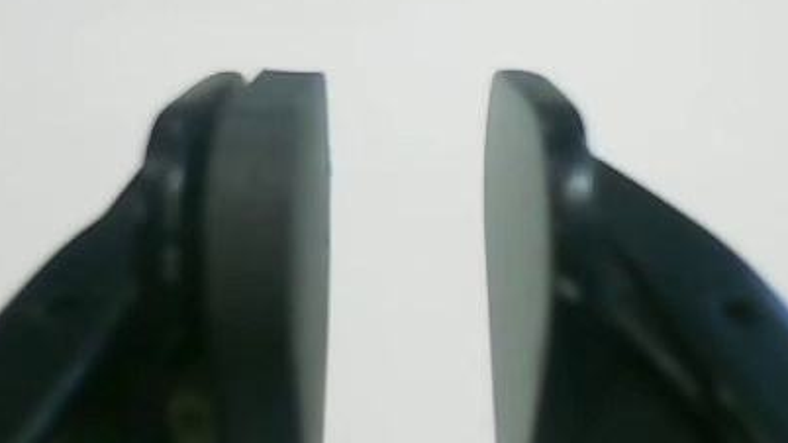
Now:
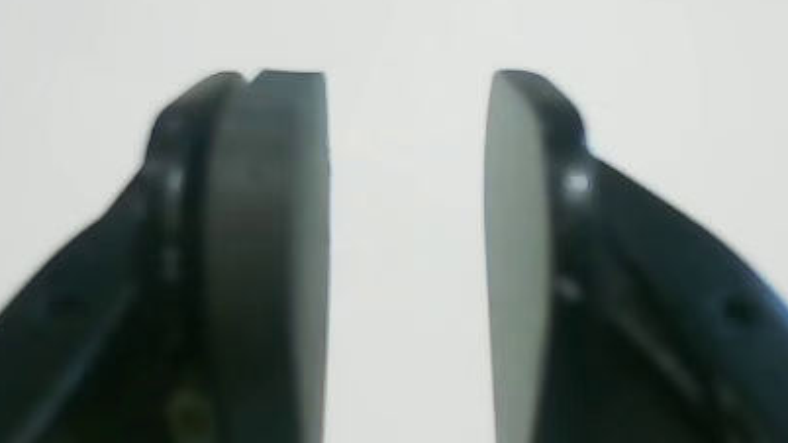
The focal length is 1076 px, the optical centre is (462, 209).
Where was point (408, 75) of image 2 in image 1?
[439, 17]
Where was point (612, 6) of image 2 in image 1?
out of view
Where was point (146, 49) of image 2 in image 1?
out of view
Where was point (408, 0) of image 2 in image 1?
out of view
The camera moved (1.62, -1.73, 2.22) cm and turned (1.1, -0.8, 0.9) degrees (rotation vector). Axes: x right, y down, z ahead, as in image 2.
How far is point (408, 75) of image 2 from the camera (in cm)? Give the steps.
Match in image 1: (439, 17)
Lens distortion: small
Without the rotation = (439, 17) rotated by (-1.1, 0.8, -0.9) degrees = (451, 39)
Shift in x = 451 − 408 = 43 px
Pixels from centre = 451 − 462 = -11 px
Depth = (focal length × move right − pixels from centre × move ahead) ÷ shift = (1076 × 1.62 − (-11) × 2.22) ÷ 43 = (1743.12 − (-24.42)) ÷ 43 = 1767.54 ÷ 43 = 41.1 cm
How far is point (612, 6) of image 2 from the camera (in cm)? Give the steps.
Match in image 1: out of view, so can't triangulate
Depth ≈ 45.0 cm
